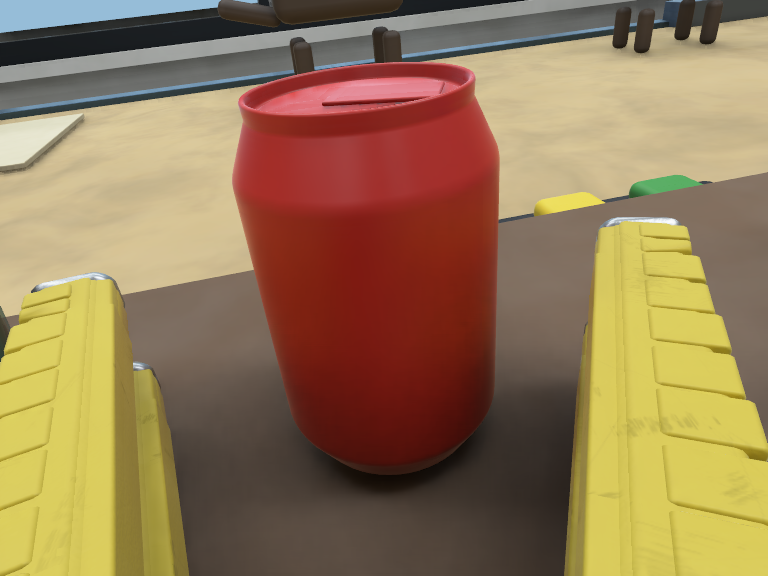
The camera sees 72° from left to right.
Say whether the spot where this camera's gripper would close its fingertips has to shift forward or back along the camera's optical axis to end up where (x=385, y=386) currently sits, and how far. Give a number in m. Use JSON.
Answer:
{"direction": "back", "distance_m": 0.031}

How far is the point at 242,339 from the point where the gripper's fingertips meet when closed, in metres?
0.074

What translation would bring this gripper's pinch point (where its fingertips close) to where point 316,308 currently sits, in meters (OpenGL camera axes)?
(-0.008, 0.003, 0.039)

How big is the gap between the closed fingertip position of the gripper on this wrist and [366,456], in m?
0.039

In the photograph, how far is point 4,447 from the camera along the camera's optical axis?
8.3cm

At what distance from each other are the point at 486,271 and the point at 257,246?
50 millimetres

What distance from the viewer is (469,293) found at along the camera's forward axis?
11.2cm

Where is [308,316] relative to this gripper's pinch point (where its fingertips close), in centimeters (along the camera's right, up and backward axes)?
(-1.0, 0.1, 3.7)

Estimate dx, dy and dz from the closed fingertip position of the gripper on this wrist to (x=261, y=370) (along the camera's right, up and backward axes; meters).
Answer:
(-0.037, -0.022, -0.037)

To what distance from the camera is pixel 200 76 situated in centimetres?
288.7

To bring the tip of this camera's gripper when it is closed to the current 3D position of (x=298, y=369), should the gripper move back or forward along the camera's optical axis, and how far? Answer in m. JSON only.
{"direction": "back", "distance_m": 0.024}

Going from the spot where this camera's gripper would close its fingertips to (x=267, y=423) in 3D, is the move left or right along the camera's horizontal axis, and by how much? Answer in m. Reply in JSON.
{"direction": "left", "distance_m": 0.030}

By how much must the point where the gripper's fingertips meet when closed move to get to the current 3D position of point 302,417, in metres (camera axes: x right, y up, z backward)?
(-0.015, -0.026, 0.013)

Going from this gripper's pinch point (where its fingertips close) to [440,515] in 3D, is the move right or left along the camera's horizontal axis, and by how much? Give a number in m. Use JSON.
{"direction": "right", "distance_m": 0.020}

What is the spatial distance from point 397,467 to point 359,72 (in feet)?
0.327

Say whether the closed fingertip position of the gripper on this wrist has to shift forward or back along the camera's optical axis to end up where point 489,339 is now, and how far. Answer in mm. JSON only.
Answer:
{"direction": "back", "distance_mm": 19}

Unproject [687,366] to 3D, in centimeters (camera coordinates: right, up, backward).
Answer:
(4.8, -1.3, -8.4)

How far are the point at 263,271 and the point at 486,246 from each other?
0.048m

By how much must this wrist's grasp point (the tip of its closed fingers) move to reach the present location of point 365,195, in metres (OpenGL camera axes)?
(0.003, 0.023, 0.053)

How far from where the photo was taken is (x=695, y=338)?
89 millimetres
